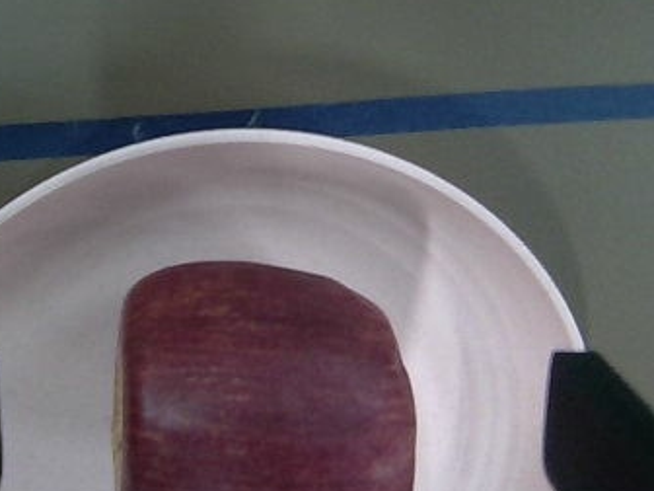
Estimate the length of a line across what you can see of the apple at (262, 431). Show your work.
Physical size ~ 6.2 cm
Edges: (122, 430), (416, 433)
Size in pixels = sqrt((416 - 122)**2 + (433 - 430)**2) = 294 px
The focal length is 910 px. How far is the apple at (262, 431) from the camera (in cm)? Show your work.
Distance = focal length * physical size / size in pixels = 910 * 6.2 / 294 = 19.2 cm
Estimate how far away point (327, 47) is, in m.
0.24
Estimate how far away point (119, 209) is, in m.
0.24
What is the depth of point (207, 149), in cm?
21.8
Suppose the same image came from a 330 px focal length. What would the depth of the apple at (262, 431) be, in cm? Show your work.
Distance = focal length * physical size / size in pixels = 330 * 6.2 / 294 = 7.0 cm
